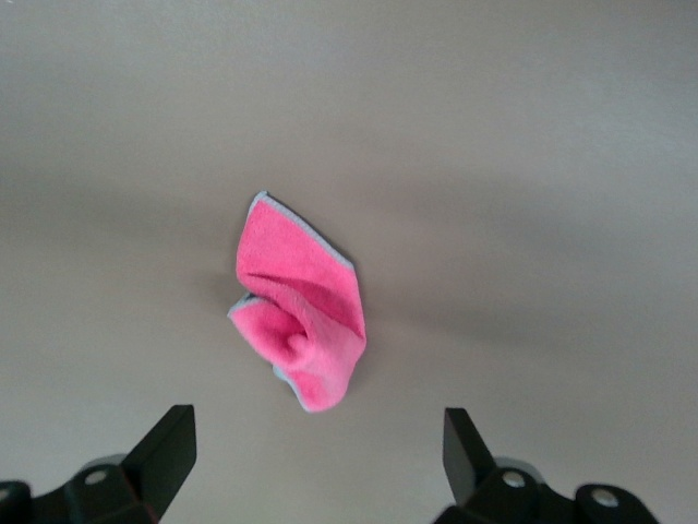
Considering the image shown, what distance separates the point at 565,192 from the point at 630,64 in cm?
10.1

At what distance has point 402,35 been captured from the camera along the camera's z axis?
0.306 metres

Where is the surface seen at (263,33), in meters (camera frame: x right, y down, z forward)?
(-0.065, -0.168, 0.307)

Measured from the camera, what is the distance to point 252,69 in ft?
1.035

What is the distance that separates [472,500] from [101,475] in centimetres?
9.1

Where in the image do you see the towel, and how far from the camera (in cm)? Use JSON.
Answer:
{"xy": [301, 321], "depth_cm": 31.5}

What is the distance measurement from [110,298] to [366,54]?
310 mm

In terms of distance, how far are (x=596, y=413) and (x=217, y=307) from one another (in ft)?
1.285

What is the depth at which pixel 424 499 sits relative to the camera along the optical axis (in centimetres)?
47.5

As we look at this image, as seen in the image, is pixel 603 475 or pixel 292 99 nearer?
pixel 292 99

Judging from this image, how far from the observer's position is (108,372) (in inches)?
16.48

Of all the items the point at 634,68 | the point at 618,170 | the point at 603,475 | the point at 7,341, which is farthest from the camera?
the point at 603,475

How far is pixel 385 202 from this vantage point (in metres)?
0.351

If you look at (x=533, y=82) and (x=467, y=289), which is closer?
(x=533, y=82)

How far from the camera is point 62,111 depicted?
329 millimetres

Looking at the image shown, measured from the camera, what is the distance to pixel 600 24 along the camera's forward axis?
0.301 meters

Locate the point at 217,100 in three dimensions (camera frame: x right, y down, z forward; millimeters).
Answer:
(-104, -125, 324)

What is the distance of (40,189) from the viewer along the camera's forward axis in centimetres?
35.2
